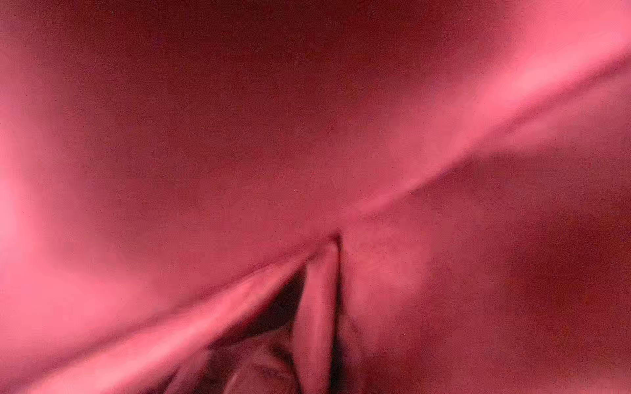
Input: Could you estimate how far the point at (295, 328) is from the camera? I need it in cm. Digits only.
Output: 7.6
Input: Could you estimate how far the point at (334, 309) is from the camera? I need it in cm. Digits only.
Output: 7.8
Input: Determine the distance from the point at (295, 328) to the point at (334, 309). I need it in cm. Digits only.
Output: 1.4
